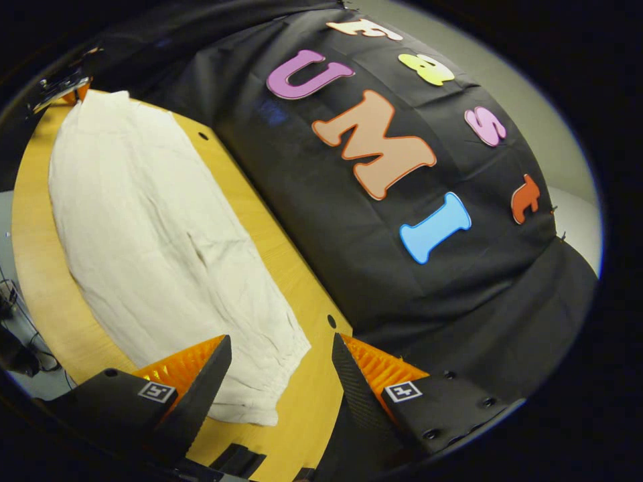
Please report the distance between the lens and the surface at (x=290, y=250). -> The surface at (x=290, y=250) sits about 78.9 cm away.
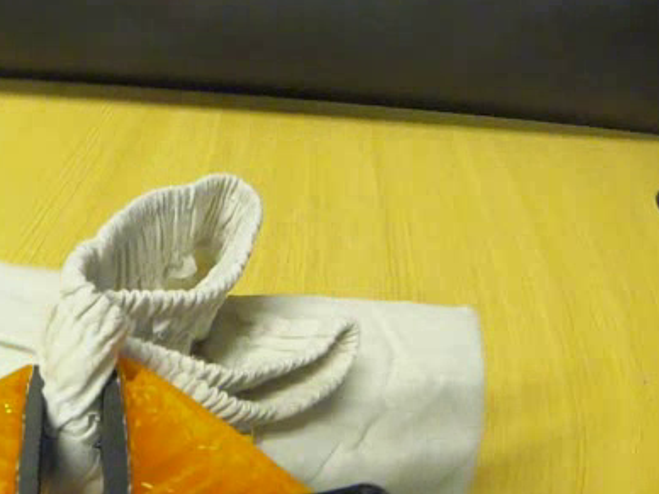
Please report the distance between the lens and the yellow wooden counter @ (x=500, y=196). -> The yellow wooden counter @ (x=500, y=196) sits about 47.8 cm away.
